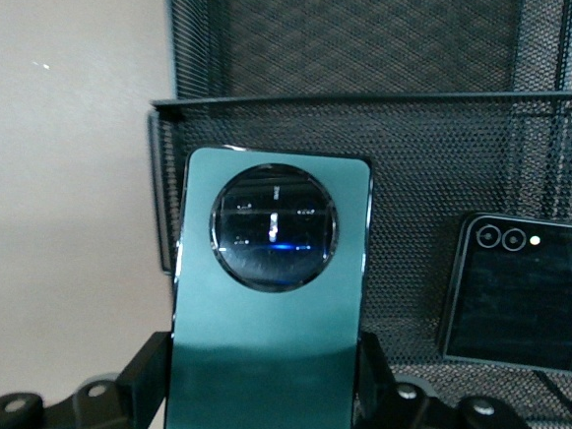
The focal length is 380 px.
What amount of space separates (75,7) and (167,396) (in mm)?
318

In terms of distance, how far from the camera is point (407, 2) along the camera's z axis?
300 millimetres

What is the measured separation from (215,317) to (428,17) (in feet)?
0.957

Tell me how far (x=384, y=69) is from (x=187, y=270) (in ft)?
0.825

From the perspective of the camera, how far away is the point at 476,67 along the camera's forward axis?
308 millimetres

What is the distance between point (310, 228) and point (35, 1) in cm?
33.0

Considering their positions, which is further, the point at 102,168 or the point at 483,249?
the point at 102,168

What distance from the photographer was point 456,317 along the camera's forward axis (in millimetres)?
205

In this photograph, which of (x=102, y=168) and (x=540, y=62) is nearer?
(x=540, y=62)

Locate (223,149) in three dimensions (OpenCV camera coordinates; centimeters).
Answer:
(-2.3, -2.4, 13.9)

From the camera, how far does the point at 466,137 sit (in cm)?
27.9

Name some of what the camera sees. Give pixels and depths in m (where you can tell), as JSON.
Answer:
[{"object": "squarish black phone", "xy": [521, 296], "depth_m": 0.200}, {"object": "mesh basket", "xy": [368, 50]}, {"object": "green phone", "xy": [270, 305], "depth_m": 0.138}]

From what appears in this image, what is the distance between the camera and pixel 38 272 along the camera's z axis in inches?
14.13

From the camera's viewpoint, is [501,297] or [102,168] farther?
[102,168]

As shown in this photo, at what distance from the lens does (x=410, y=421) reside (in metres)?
0.097

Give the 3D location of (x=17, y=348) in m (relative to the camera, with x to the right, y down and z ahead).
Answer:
(-0.264, 0.132, 0.376)

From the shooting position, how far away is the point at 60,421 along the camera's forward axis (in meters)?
0.105

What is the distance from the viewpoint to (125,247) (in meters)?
0.351
